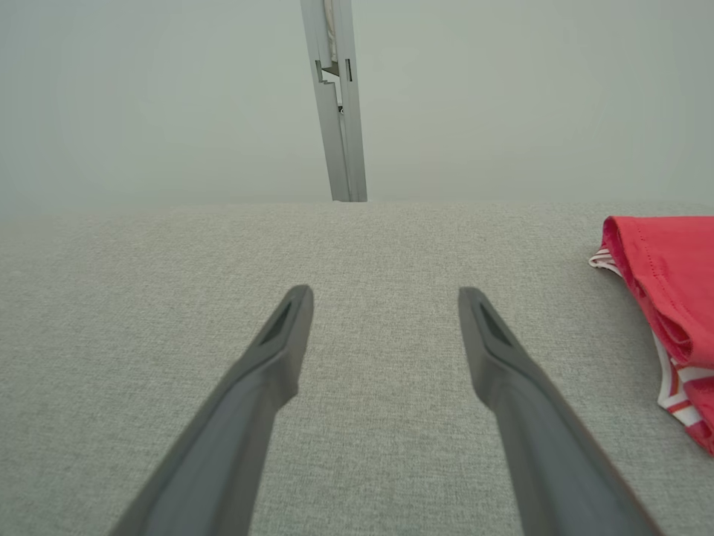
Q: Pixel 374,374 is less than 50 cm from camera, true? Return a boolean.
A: True
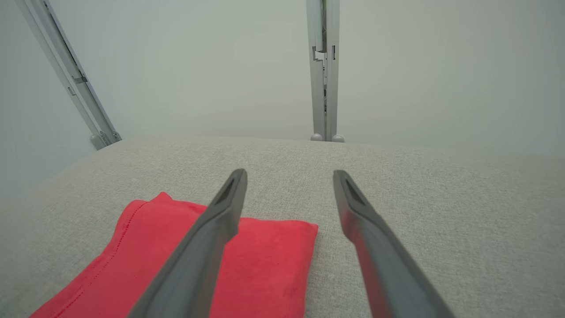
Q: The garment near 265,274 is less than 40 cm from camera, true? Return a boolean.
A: True
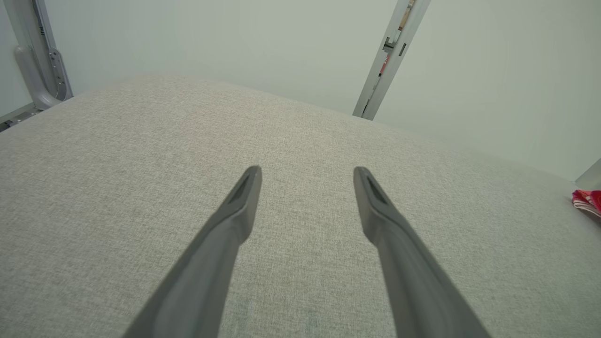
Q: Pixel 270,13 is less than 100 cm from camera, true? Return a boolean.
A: True
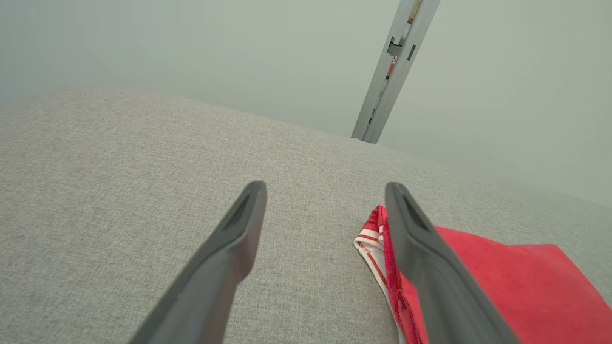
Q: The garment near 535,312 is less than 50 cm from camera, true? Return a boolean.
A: True
